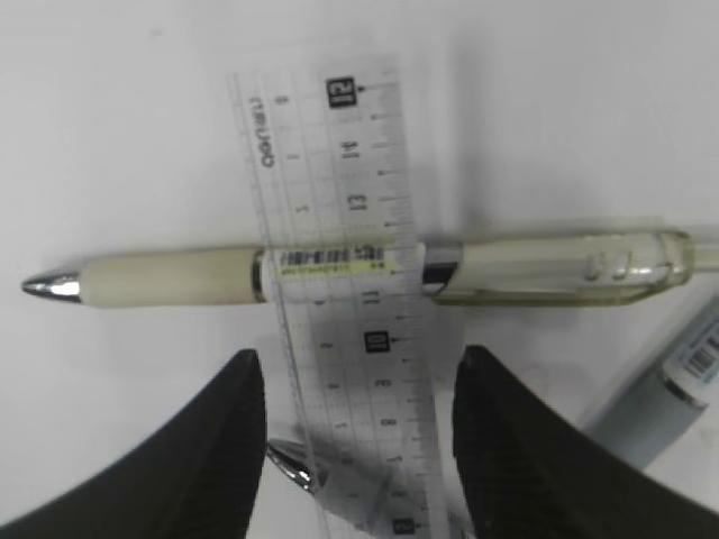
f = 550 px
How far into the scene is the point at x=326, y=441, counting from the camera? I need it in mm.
Estimated at 124 mm.
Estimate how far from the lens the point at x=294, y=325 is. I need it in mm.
Estimated at 114 mm.
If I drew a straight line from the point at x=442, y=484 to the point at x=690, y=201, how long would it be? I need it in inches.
Estimated: 3.1 in.
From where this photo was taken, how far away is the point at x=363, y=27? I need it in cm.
Close to 10.1 cm.
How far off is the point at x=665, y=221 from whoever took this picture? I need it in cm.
Roughly 10.9 cm from the viewpoint.
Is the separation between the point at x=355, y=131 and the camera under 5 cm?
no
